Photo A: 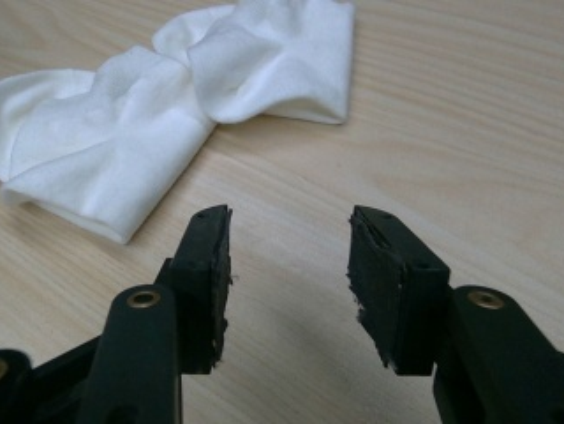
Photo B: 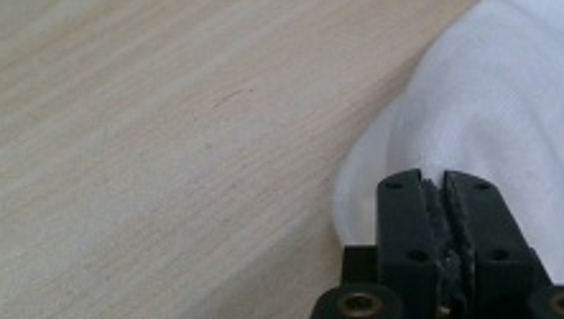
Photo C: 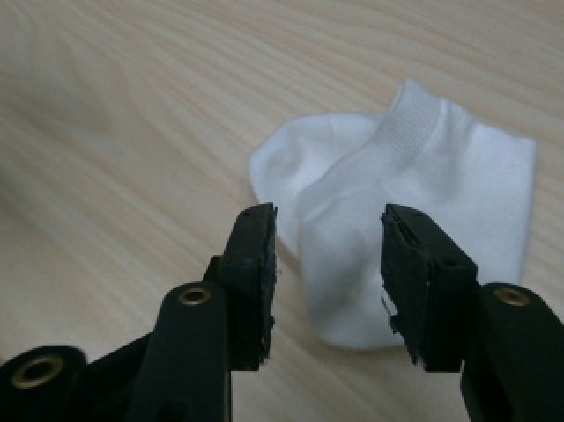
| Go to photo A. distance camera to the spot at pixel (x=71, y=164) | 14.8 cm |
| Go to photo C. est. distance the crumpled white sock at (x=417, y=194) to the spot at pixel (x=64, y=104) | 16.2 cm |
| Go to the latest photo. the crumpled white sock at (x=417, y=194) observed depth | 12.5 cm |
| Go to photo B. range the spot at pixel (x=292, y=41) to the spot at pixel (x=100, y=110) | 5.6 cm |
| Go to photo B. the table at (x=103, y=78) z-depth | 15.7 cm |
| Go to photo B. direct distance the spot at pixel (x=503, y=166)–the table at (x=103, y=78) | 10.6 cm |
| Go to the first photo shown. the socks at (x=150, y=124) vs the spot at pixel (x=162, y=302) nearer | the spot at pixel (x=162, y=302) |
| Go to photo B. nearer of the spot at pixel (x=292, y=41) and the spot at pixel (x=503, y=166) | the spot at pixel (x=503, y=166) |
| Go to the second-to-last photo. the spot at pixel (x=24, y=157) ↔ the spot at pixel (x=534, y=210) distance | 11.8 cm |
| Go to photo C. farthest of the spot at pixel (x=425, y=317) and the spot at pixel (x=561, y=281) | the spot at pixel (x=561, y=281) |
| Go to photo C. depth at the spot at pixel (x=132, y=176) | 16.2 cm |
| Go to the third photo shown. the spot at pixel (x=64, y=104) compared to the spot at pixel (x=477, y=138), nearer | the spot at pixel (x=477, y=138) |
